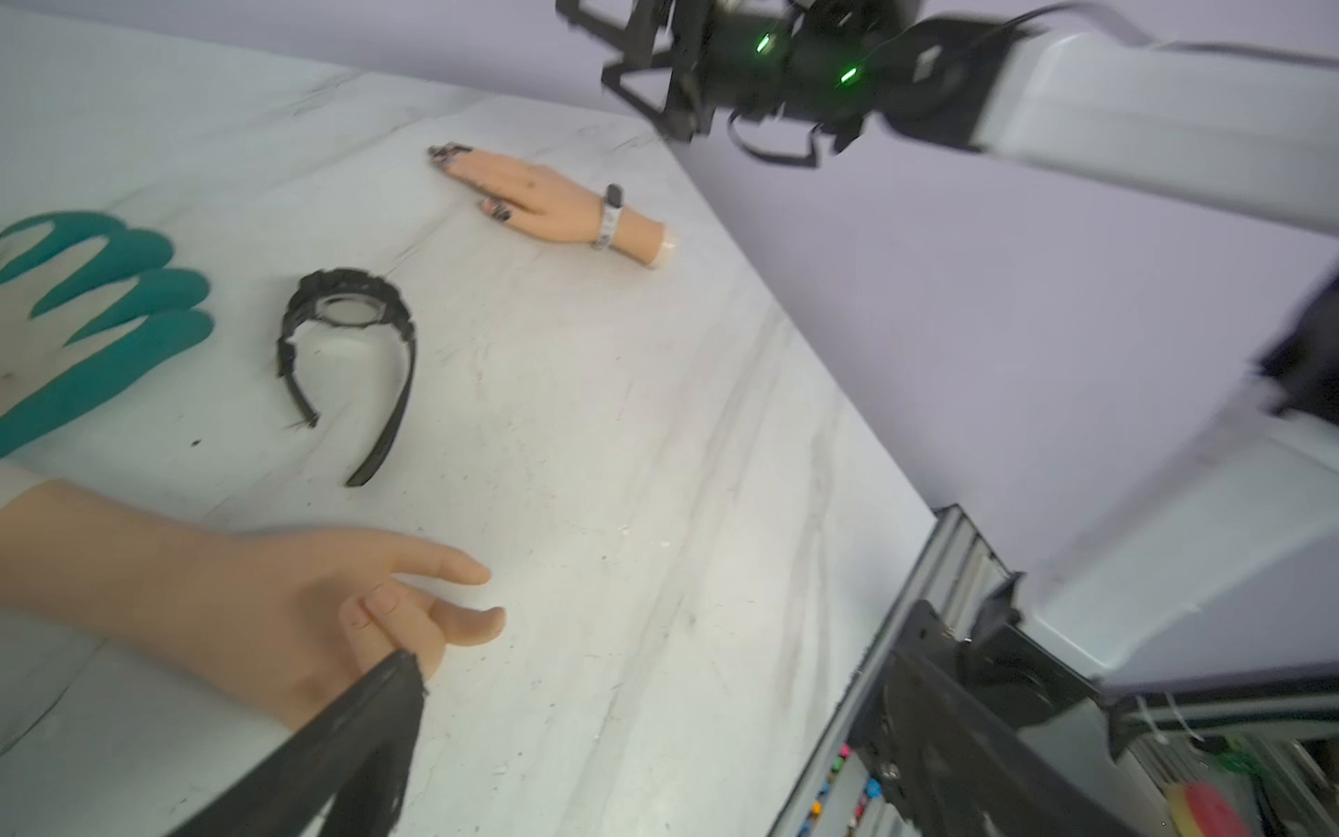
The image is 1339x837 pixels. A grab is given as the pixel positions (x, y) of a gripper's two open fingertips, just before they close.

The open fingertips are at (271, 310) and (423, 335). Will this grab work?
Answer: Yes

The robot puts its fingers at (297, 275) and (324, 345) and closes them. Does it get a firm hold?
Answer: Yes

